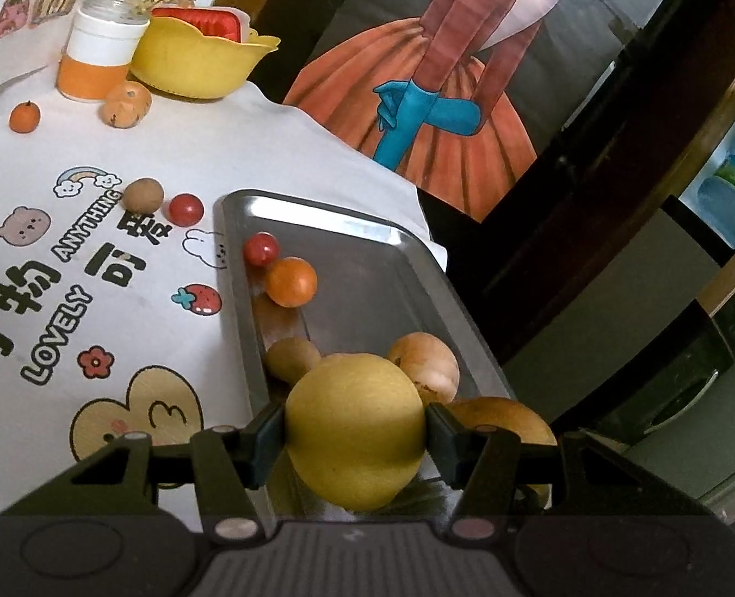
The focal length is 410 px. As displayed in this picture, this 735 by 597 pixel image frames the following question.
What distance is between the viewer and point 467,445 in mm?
101

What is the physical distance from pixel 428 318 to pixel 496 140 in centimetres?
72.5

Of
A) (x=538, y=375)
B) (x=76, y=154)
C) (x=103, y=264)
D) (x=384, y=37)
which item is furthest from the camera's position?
(x=538, y=375)

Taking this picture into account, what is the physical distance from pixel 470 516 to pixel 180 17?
1.767 feet

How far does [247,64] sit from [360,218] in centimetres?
24.8

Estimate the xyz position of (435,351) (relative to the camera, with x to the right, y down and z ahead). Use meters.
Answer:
(0.039, 0.030, 0.226)

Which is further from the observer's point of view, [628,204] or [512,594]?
[628,204]

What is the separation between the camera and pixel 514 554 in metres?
0.047

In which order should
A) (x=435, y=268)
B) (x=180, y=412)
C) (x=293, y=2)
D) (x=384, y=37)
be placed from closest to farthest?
(x=180, y=412), (x=435, y=268), (x=293, y=2), (x=384, y=37)

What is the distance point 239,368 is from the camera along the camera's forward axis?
0.204m

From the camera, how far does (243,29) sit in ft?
1.218

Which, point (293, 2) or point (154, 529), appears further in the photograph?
point (293, 2)

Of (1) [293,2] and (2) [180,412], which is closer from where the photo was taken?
(2) [180,412]

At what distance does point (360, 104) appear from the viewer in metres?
0.802

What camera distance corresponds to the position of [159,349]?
0.183 metres

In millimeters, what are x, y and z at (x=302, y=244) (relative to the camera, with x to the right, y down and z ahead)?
(-52, -43, 320)

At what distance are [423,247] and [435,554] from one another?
0.356m

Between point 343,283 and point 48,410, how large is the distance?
0.225 meters

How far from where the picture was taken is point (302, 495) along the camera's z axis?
169mm

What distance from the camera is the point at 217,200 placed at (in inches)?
12.06

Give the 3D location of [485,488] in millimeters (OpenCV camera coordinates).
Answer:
(23, 37, 71)

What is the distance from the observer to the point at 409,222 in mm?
498

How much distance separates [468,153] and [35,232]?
898mm
